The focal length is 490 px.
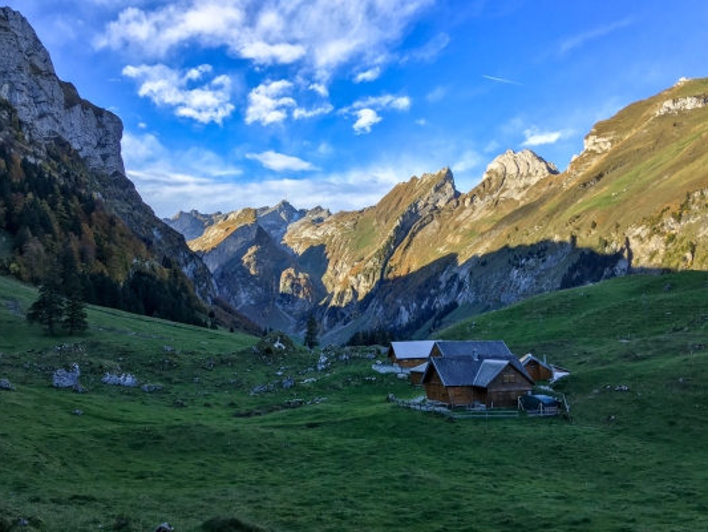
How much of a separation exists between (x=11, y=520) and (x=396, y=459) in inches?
984

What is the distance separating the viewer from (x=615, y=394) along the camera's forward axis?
165ft

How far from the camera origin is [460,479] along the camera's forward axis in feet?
105

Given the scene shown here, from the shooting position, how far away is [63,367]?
185 feet

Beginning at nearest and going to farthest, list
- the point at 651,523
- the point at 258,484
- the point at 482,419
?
the point at 651,523 < the point at 258,484 < the point at 482,419

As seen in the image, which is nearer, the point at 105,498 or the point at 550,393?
the point at 105,498

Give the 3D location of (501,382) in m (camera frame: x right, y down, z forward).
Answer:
(16.57, 13.09, 55.63)

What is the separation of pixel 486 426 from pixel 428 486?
16.6 meters

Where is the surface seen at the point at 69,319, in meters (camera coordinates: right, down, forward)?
(-43.22, 8.21, 74.58)

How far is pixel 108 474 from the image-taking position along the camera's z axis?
98.7 ft

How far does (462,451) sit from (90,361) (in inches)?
1811

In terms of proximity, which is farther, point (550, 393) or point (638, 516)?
point (550, 393)

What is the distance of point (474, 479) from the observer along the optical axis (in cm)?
3210

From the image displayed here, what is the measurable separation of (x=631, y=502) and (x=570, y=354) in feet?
178

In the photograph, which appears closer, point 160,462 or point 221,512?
point 221,512

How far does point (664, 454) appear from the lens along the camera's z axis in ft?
119

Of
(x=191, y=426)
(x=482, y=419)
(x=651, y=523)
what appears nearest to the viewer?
(x=651, y=523)

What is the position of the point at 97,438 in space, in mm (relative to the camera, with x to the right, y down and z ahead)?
(-18501, 12424, 35413)

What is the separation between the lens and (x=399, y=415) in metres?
48.5

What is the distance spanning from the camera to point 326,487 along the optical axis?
29792 millimetres

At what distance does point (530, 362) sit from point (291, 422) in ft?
122

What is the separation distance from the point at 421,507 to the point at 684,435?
2643 cm

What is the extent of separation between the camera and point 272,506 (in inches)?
1013
